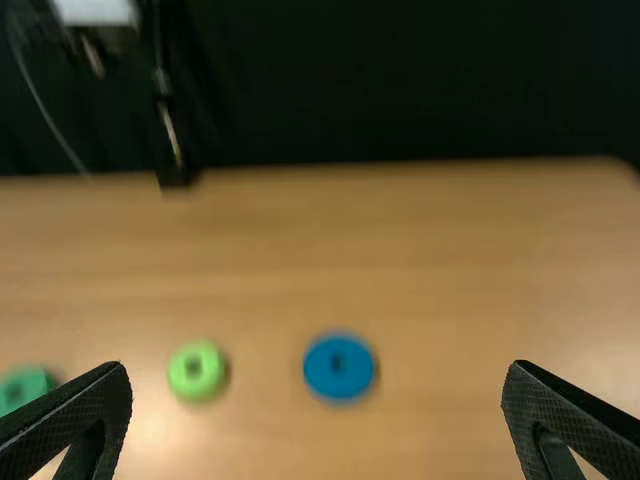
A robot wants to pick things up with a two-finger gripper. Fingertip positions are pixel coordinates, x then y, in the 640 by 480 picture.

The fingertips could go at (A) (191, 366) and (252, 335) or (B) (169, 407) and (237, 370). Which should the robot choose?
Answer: B

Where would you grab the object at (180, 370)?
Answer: [[163, 397], [234, 358]]

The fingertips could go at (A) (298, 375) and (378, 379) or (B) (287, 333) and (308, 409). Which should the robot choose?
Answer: A

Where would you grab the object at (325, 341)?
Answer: [[294, 370], [383, 372]]

